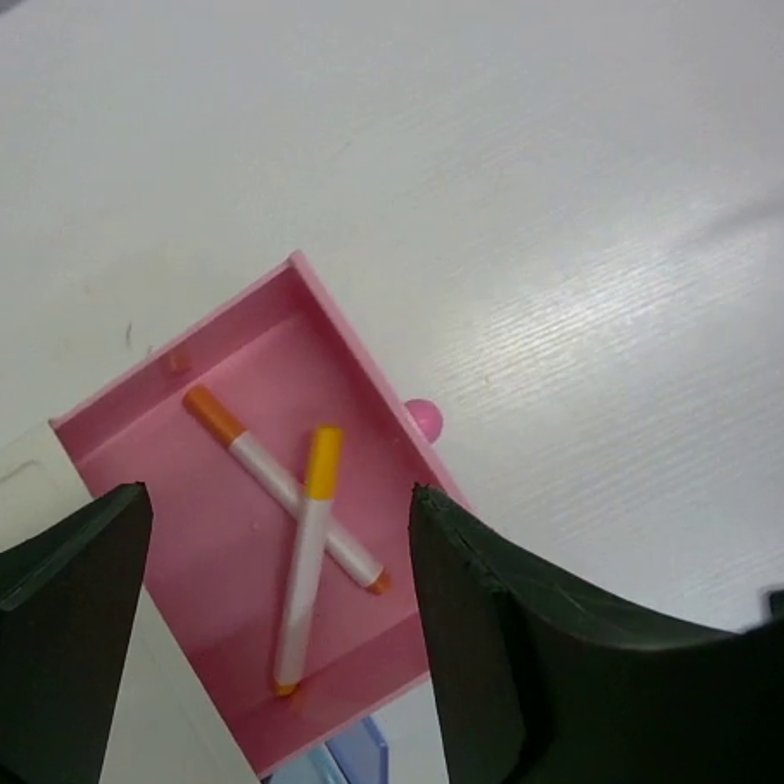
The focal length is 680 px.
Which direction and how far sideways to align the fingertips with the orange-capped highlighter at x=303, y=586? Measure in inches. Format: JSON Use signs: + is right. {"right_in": 0.3}
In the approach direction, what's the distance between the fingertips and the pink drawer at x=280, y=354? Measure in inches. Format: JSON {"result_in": 5.3}
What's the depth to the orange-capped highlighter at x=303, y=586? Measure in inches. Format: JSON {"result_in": 11.6}
